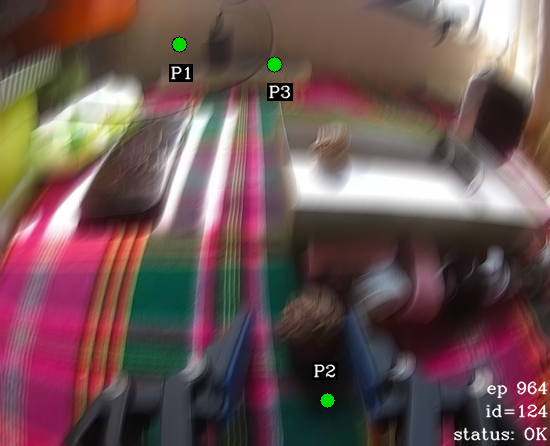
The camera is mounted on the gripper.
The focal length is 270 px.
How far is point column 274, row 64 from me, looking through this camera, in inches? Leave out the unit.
16.4
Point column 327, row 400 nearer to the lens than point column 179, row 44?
Yes.
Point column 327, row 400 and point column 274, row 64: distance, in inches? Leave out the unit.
19.0
